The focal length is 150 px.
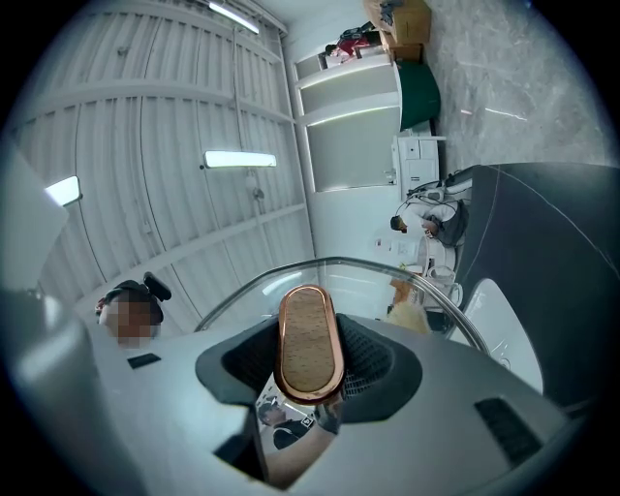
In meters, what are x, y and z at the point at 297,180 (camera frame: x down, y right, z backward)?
(-1.411, -0.267, -3.070)

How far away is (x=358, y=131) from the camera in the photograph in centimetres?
236.9

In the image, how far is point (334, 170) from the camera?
290.7 centimetres

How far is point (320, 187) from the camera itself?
3.21 m

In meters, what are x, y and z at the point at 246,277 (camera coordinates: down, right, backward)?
(0.526, -1.011, -2.199)

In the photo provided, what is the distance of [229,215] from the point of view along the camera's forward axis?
1.90 metres

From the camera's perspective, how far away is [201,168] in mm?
1448

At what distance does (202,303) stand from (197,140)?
6.862ft

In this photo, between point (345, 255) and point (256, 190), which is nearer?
point (256, 190)

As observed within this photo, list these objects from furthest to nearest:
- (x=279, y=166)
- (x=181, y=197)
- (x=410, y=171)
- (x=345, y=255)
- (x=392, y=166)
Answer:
(x=345, y=255) → (x=279, y=166) → (x=392, y=166) → (x=410, y=171) → (x=181, y=197)

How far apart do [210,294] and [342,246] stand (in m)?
2.75

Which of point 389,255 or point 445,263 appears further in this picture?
point 389,255

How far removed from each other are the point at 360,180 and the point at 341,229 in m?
1.11

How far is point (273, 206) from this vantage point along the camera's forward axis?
8.757 feet

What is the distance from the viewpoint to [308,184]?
3.25 meters

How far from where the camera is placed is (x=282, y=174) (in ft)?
9.20

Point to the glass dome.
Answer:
(387, 282)

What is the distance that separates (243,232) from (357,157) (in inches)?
99.96
